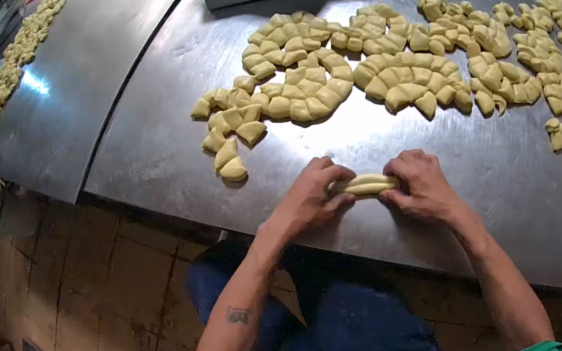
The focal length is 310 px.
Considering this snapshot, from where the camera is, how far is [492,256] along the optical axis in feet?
0.991

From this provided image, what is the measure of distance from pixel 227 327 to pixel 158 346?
1.261m

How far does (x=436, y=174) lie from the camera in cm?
38.9

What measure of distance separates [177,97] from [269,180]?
27.6 cm

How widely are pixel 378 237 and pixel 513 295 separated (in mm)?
216

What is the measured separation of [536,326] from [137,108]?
2.577 feet

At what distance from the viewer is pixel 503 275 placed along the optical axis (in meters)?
0.285

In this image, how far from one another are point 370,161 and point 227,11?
0.497 meters

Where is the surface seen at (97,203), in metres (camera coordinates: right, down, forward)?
(-0.938, 0.110, 1.358)

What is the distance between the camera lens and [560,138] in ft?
1.364

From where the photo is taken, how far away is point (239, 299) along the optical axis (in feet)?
1.131

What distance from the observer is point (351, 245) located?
1.439 ft

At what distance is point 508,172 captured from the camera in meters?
0.428

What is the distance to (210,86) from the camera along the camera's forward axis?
0.581 meters

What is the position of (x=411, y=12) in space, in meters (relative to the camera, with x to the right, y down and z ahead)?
(0.270, -0.381, 0.584)

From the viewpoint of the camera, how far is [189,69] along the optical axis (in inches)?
23.86

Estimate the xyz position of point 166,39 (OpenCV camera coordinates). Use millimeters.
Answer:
(-286, -326, 653)
